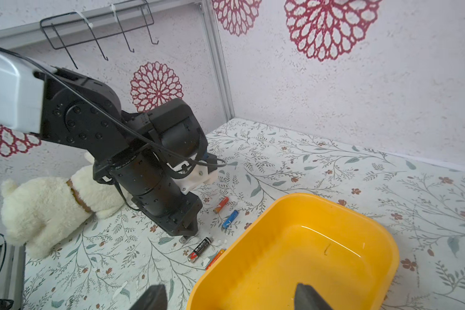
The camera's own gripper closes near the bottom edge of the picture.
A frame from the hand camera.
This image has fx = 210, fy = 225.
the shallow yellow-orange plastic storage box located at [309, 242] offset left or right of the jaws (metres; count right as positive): 0.128
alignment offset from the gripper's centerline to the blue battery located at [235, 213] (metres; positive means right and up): [0.009, -0.154]
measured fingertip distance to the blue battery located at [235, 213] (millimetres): 323
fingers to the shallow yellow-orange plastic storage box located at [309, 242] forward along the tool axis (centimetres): 19.7
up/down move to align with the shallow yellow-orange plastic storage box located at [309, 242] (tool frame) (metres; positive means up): -0.146
